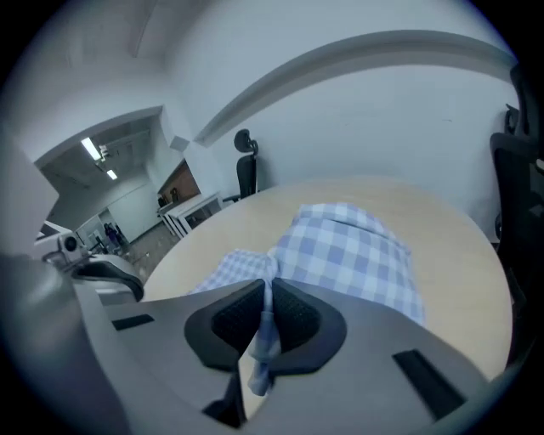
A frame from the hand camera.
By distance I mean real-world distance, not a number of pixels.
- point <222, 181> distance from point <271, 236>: 1.60 m
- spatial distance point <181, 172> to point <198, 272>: 2.91 m
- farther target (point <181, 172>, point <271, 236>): Point <181, 172>
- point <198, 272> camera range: 0.30 m
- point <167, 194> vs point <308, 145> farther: Point <167, 194>
